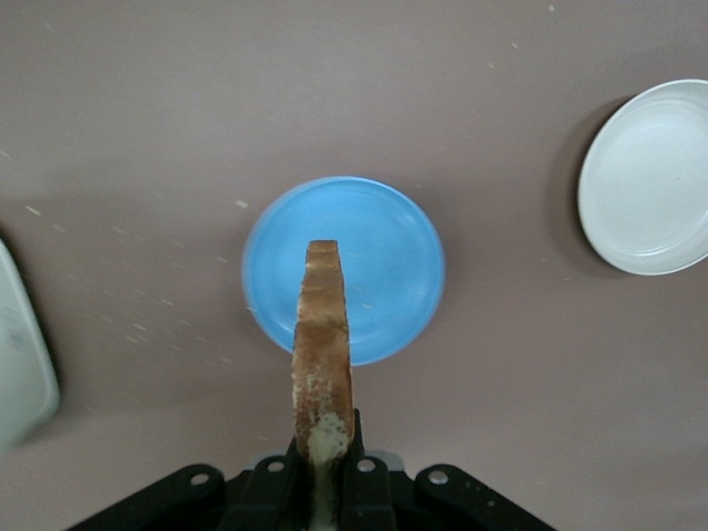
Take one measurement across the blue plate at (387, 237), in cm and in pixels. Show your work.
True size ≈ 20.5 cm
Edge pixels: (246, 247), (442, 289)
Size in pixels = √((442 - 246)² + (289 - 247)²) = 200 px
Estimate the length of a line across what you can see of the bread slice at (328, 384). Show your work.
True size ≈ 1.6 cm
Edge pixels: (293, 387), (349, 383)
Size in pixels = √((349 - 293)² + (387 - 383)²) = 56 px
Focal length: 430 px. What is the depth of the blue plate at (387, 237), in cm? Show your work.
Distance from the camera = focal length · true size / size in pixels = 430 · 20.5 / 200 = 44.1 cm
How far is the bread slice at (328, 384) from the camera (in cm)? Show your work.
Distance from the camera = focal length · true size / size in pixels = 430 · 1.6 / 56 = 12.3 cm
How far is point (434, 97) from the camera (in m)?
0.418
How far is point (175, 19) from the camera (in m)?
0.378
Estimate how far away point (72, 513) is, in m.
0.503
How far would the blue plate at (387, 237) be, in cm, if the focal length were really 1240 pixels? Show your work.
Distance from the camera = focal length · true size / size in pixels = 1240 · 20.5 / 200 = 127.1 cm
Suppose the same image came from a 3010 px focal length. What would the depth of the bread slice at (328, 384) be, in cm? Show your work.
Distance from the camera = focal length · true size / size in pixels = 3010 · 1.6 / 56 = 86.0 cm
